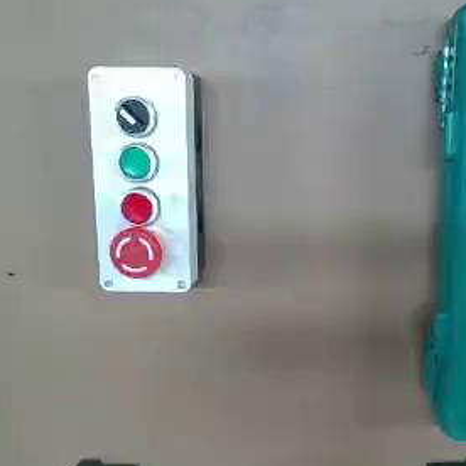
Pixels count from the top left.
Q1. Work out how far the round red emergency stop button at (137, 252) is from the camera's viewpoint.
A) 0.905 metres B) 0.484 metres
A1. B

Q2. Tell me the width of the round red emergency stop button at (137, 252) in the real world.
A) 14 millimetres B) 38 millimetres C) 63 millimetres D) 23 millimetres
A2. B

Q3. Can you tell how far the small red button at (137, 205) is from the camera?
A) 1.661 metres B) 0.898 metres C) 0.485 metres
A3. C

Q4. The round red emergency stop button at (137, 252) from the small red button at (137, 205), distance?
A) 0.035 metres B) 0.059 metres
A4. A

